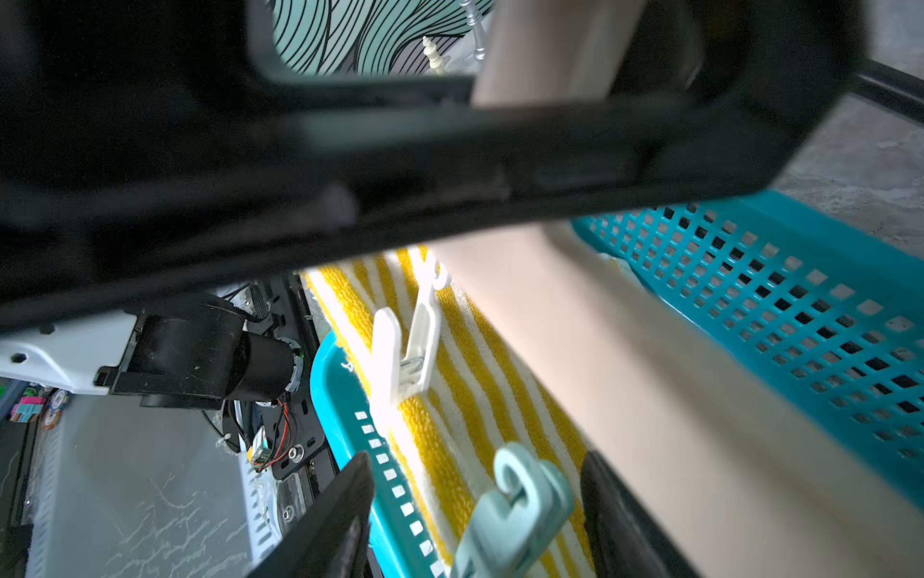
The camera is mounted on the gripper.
- Camera-to-white clothespin near x=399, y=380 range? Answer in a sentence.
- It's 11.6 centimeters away.
- teleop check: sideways distance from claw to the white clothespin near x=399, y=380? Tell me briefly.
- About 2.6 centimeters to the left, I think.
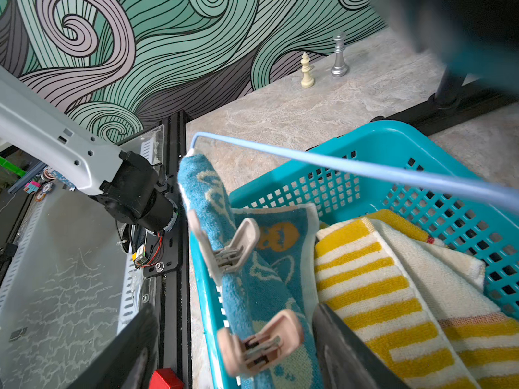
- Camera-to-teal basket near x=482, y=231 range? Answer in a sentence.
- It's 18.1 centimeters away.
- teleop check: sideways distance from claw to the yellow-striped towel near x=441, y=335? Tell me briefly.
- About 14.8 centimeters to the right, I think.
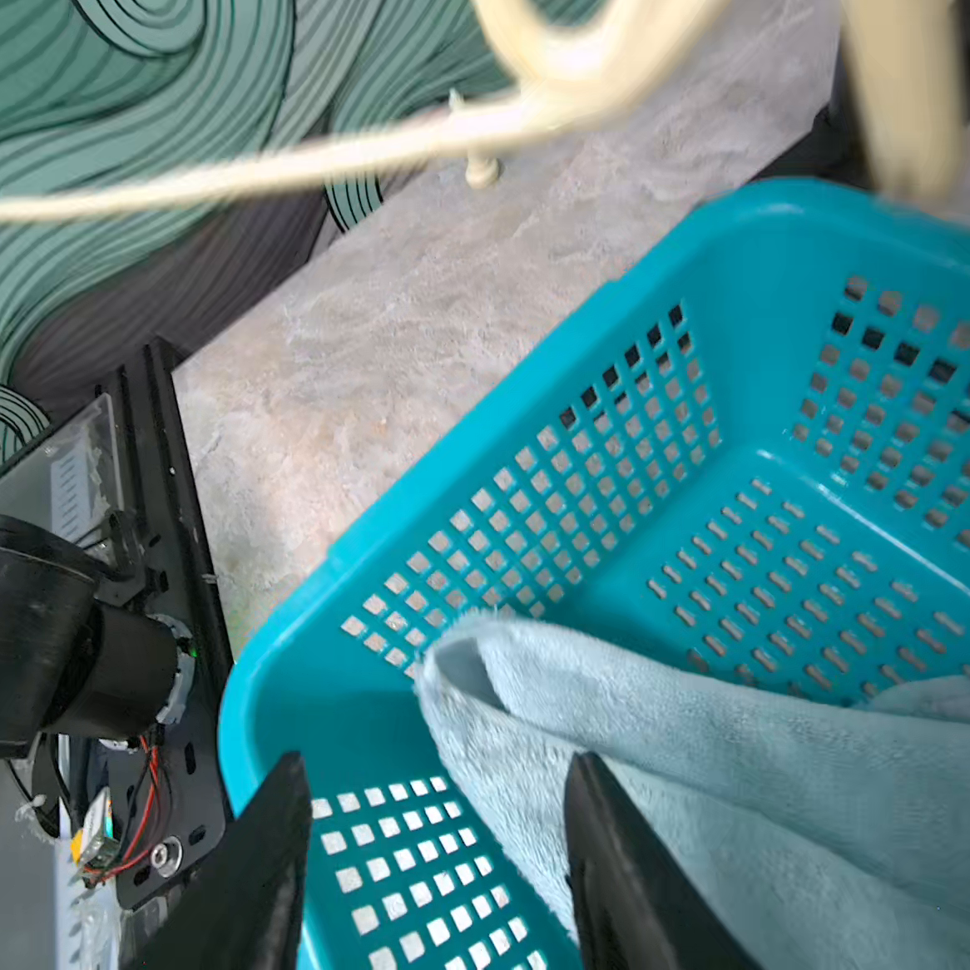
- Camera-to-teal basket near x=843, y=465 range? Answer in a sentence.
- It's 22.5 centimeters away.
- teleop check: sideways distance from claw to the teal basket near x=843, y=465? Tell me briefly.
- About 16.4 centimeters to the right, I think.
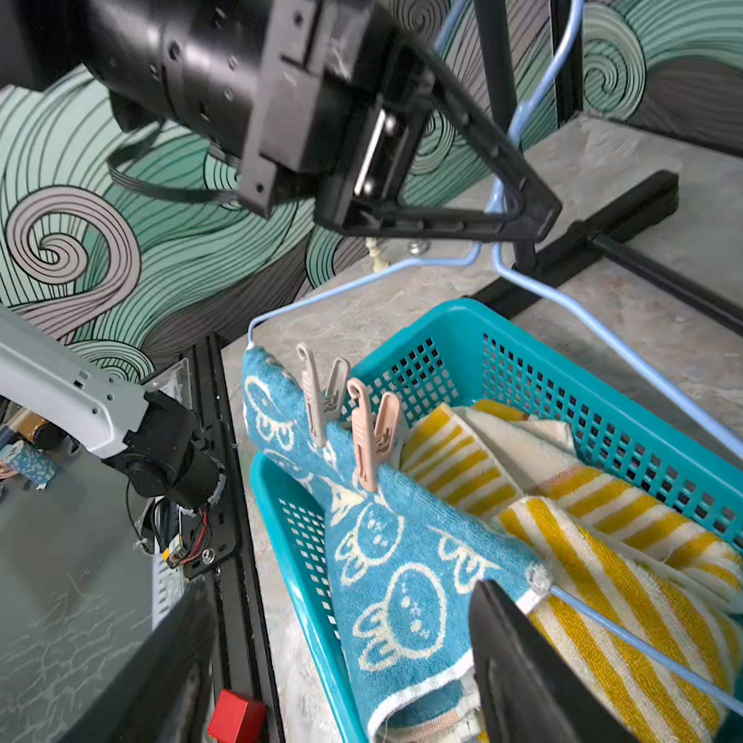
- Camera-to-beige clothespin near x=324, y=400 range? Answer in a sentence.
- It's 28.0 centimeters away.
- teleop check: sideways distance from claw to the pink clothespin near x=373, y=437? Tell me briefly.
- About 2.3 centimeters to the right, I think.
